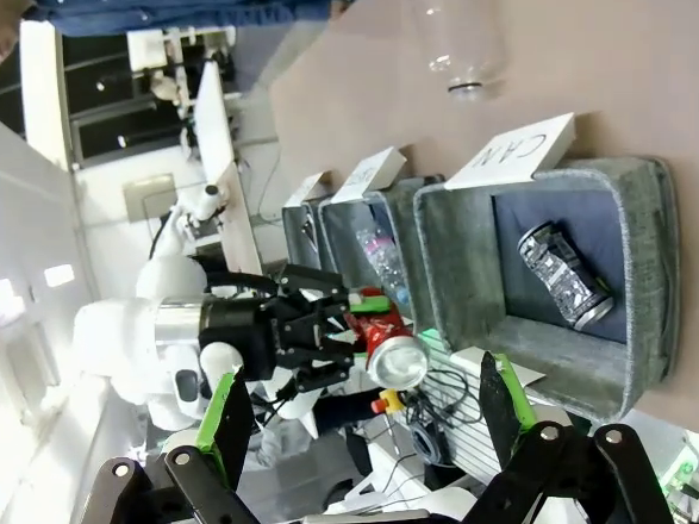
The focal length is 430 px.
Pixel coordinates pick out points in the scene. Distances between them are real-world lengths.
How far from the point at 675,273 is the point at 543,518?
0.296 meters

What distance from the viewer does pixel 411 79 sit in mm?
612

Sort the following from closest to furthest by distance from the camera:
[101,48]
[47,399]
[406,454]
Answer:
1. [406,454]
2. [47,399]
3. [101,48]

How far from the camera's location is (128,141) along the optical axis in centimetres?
525.2

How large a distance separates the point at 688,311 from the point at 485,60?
0.359 meters

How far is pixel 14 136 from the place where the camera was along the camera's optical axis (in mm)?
3199

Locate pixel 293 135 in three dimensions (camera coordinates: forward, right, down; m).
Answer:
(1.155, -0.154, -0.350)

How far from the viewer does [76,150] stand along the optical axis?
16.475ft

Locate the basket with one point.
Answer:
(637, 204)

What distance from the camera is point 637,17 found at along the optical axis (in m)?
0.275

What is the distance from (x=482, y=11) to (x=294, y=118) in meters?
0.736

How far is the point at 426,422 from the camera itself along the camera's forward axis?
1.116 meters

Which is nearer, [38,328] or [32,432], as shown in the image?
[32,432]

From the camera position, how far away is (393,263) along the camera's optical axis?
0.789 metres

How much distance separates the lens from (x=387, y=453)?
4.178ft

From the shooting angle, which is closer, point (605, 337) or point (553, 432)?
point (553, 432)

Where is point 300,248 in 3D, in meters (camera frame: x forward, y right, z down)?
(1.160, -0.131, -0.037)

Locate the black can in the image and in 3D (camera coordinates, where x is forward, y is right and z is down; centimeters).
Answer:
(566,276), at (39.9, 21.8, 1.4)

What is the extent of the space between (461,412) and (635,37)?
901 mm
